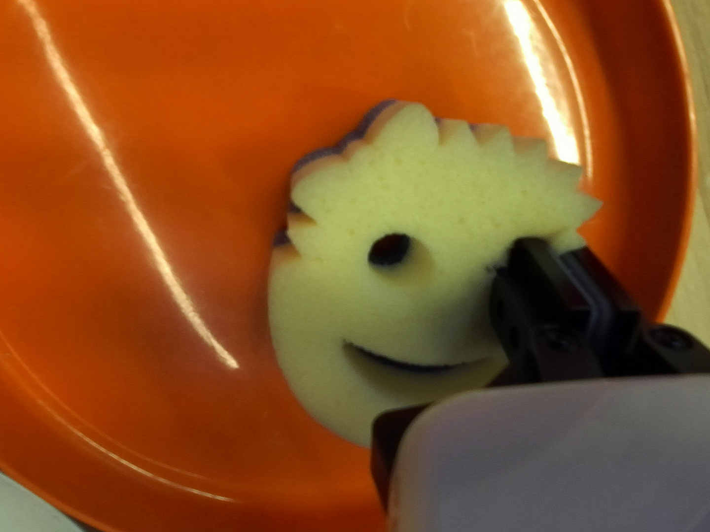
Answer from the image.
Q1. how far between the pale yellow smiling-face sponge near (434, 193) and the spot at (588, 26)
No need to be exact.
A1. About 8 centimeters apart.

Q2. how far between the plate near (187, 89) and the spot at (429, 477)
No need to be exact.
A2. About 14 centimeters apart.

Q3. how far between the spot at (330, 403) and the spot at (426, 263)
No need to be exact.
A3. About 6 centimeters apart.

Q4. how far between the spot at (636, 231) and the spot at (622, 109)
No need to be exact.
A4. About 4 centimeters apart.

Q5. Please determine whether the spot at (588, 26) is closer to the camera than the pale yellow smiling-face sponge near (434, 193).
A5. No.

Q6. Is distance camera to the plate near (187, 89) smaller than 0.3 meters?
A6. Yes.

